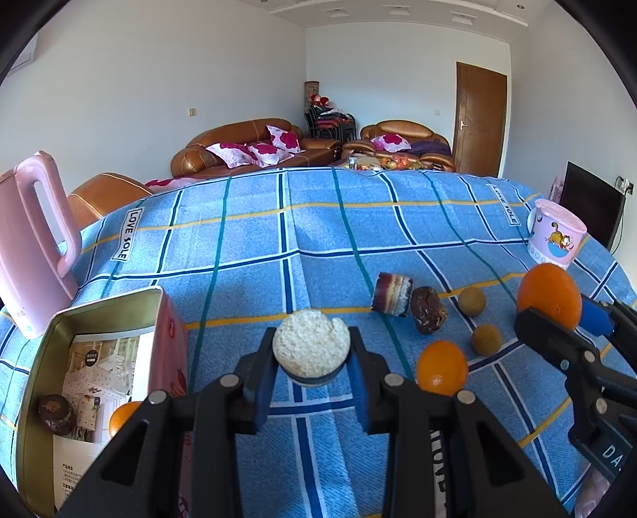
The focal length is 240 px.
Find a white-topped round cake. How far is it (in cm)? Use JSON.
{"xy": [311, 347], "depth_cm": 9.7}
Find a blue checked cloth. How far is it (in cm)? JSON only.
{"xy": [319, 239], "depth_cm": 27.2}
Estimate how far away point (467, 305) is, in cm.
18.1
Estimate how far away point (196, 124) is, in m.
2.054
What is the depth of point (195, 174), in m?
1.853
